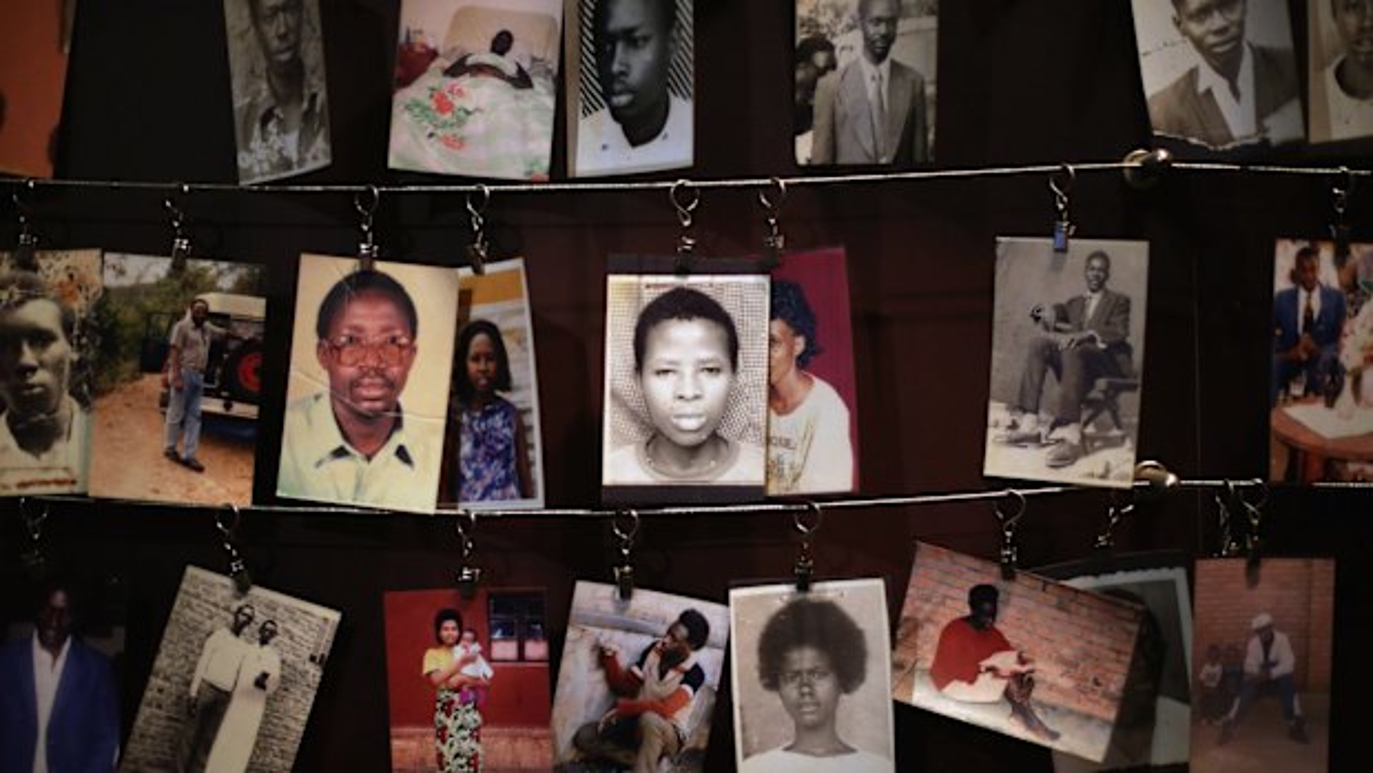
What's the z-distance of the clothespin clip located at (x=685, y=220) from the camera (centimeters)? 120.7 centimeters
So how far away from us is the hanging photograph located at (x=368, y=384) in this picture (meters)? 1.207 meters
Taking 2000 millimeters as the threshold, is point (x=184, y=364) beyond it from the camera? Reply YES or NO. NO
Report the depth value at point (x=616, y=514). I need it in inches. 47.4 inches
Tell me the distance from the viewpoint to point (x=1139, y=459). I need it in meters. 1.224 meters
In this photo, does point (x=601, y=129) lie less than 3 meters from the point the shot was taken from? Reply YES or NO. YES
